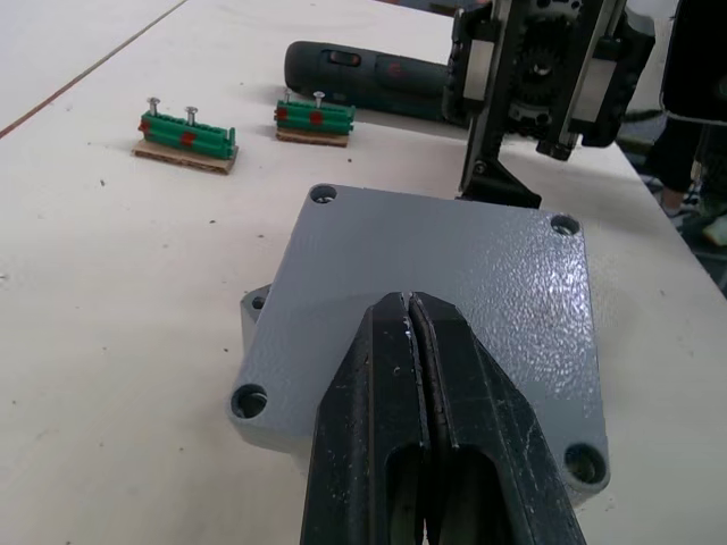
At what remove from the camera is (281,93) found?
1.000ft

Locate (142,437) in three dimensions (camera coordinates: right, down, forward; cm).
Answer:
(-6.5, 4.9, 13.0)

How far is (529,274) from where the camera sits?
11.2 centimetres

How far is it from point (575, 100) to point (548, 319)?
0.090 m

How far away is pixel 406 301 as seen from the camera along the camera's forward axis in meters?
0.106

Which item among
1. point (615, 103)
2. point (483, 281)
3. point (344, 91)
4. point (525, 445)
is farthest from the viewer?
point (344, 91)

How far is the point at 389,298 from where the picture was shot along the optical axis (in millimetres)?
99

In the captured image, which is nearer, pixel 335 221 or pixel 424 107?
pixel 335 221

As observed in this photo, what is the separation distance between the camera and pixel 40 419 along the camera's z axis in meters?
0.129

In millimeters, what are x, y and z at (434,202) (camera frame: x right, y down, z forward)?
(20, -19, 126)

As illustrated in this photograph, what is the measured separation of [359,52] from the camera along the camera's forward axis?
0.957 feet

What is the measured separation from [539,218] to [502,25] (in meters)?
0.073

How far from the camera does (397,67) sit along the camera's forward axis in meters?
0.293

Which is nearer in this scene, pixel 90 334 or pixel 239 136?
pixel 90 334

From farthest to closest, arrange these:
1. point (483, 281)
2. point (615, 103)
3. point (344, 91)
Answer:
point (344, 91) → point (615, 103) → point (483, 281)

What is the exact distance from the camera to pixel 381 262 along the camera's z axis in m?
0.113

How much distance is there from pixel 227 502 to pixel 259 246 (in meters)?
0.105

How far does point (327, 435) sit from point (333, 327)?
0.040m

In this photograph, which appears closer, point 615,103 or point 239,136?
point 615,103

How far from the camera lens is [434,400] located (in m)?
0.066

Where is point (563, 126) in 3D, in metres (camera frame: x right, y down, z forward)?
(0.070, -0.050, 0.157)

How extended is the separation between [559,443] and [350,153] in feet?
0.701

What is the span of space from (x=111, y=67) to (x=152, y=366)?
0.235m
